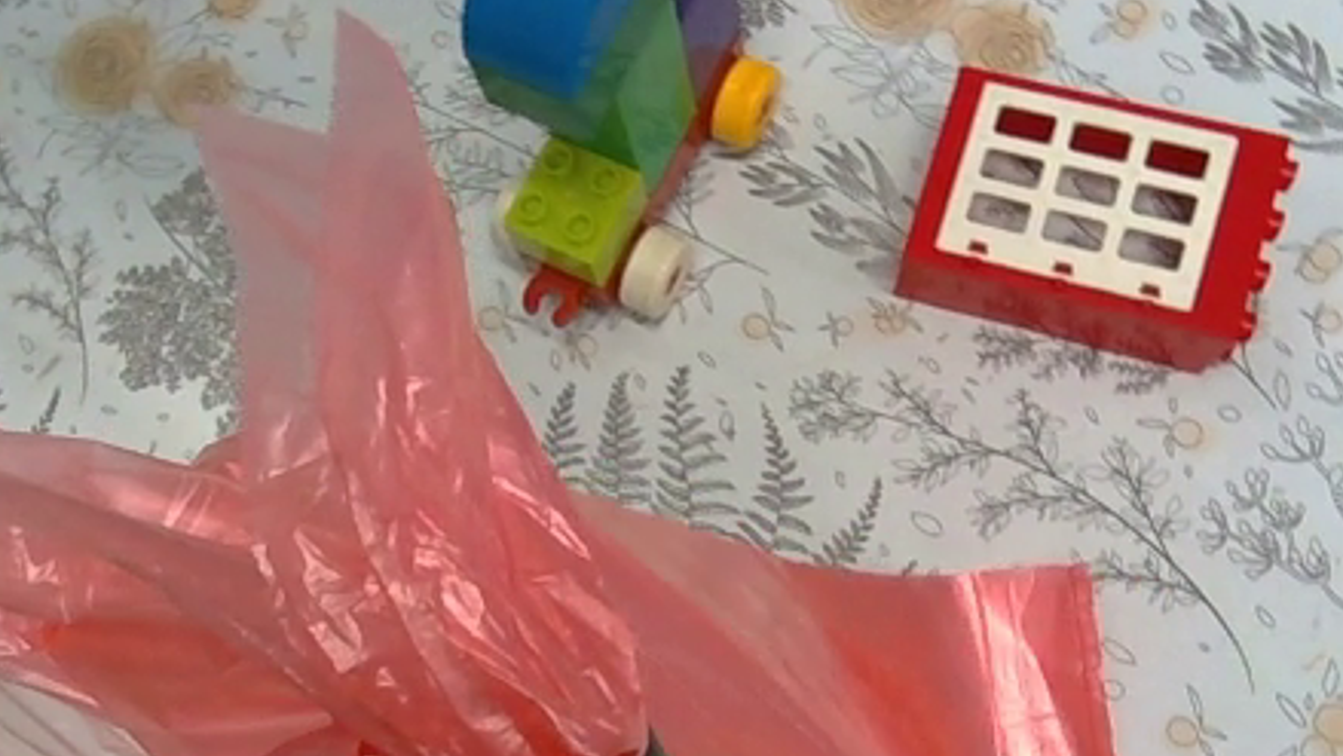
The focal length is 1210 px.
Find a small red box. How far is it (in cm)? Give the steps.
Location: (1090, 218)
Edges: (929, 177), (1268, 262)
Size in pixels = √((1268 - 929)² + (262 - 177)²) = 349 px
True size ≈ 9.7 cm
Distance = focal length × true size / size in pixels = 1210 × 9.7 / 349 = 33.6 cm
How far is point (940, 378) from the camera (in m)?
0.377
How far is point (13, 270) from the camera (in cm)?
43.8
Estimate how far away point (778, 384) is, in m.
0.385
